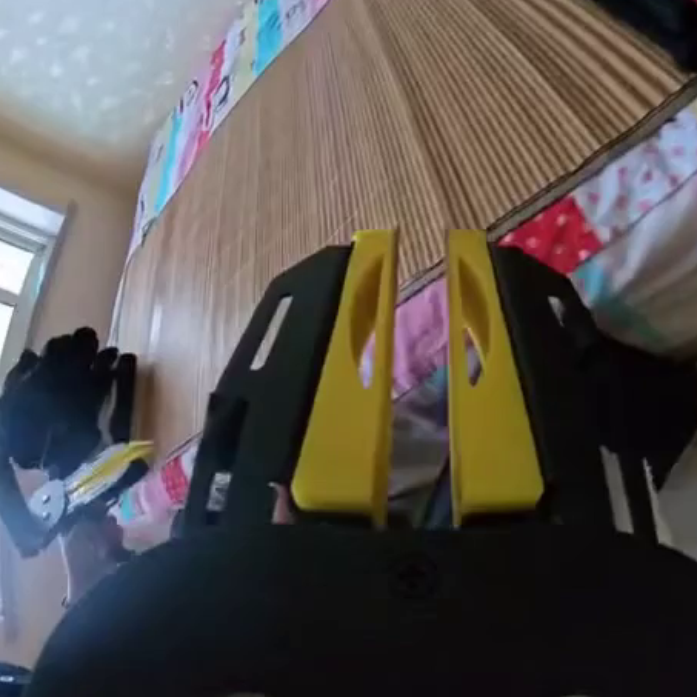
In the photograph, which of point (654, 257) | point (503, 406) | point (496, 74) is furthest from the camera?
point (496, 74)

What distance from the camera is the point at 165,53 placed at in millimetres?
1505

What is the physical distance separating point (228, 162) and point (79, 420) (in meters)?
0.693

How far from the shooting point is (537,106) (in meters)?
0.298

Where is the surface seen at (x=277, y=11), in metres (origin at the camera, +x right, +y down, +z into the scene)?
(-0.251, -0.975, 1.014)

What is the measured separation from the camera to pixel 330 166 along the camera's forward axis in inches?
20.93

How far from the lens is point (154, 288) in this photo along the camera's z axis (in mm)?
1088

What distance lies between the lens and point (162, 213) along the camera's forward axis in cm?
127.2

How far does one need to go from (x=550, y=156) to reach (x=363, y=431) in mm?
306

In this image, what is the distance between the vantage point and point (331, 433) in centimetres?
7.5

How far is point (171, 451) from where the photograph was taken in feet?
2.451

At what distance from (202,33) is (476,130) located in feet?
5.639

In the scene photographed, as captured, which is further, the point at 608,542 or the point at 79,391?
the point at 79,391

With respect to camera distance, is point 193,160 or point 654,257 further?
point 193,160

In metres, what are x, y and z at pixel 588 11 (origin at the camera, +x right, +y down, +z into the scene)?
(0.212, -0.294, 0.262)

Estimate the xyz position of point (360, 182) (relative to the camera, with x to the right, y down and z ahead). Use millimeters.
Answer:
(11, -189, 469)

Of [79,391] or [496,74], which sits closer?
[496,74]

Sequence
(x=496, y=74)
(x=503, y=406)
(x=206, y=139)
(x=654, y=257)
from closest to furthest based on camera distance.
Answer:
(x=503, y=406)
(x=654, y=257)
(x=496, y=74)
(x=206, y=139)

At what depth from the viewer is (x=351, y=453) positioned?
0.072 metres

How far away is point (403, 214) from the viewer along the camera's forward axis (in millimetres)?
398

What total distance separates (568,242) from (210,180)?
0.910 meters

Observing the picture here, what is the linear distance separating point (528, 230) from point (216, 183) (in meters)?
0.804
